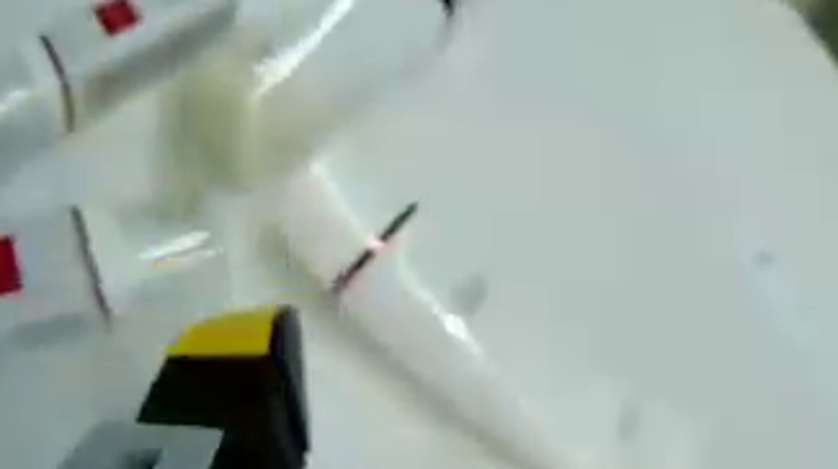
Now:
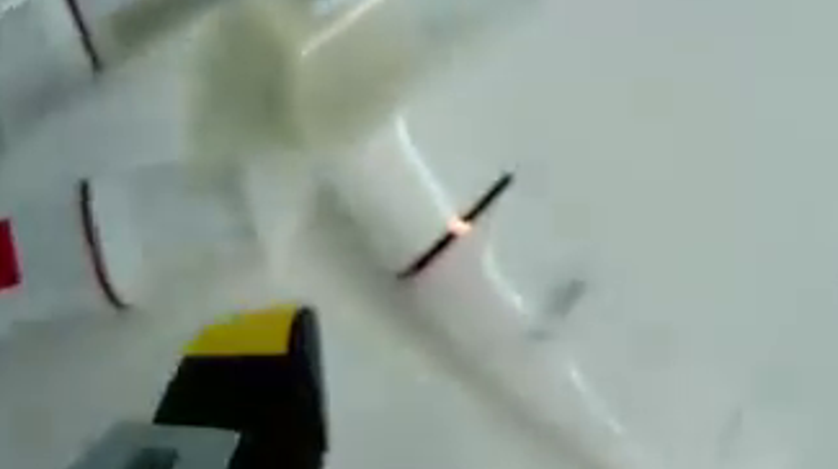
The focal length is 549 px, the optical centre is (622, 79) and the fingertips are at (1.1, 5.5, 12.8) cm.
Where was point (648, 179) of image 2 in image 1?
[535, 210]
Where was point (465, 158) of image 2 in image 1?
[376, 189]
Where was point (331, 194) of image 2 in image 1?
[271, 223]
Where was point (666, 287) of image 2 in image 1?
[560, 299]
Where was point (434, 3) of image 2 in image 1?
[342, 72]
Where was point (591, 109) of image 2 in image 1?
[481, 154]
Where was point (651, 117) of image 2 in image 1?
[533, 160]
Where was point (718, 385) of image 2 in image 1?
[618, 385]
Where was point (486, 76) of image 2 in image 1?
[388, 128]
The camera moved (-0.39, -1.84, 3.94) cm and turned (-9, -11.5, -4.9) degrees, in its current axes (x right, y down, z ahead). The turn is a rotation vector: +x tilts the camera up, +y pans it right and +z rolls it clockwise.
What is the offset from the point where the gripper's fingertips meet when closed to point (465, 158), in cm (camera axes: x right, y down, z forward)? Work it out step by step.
Match in image 1: (376, 189)
Lens distortion: too large to triangulate
Depth by eye: about 16.9 cm
Right of the camera: about -5.0 cm
Down from the camera: about 2.5 cm
Offset = (right, down, depth) - fingertips = (-5.0, 2.5, 16.9) - (1.1, 5.5, 12.8) = (-6.1, -3.0, 4.1) cm
If I closed now, would that point be between the fingertips? no
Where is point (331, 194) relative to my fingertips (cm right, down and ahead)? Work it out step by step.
Match in image 1: (271, 223)
Lens distortion: too large to triangulate
Depth by eye: about 13.7 cm
Right of the camera: about -8.2 cm
Down from the camera: about 3.3 cm
Offset = (right, down, depth) - fingertips = (-8.2, 3.3, 13.7) - (1.1, 5.5, 12.8) = (-9.3, -2.2, 0.9) cm
If I closed now, would that point be between the fingertips? no
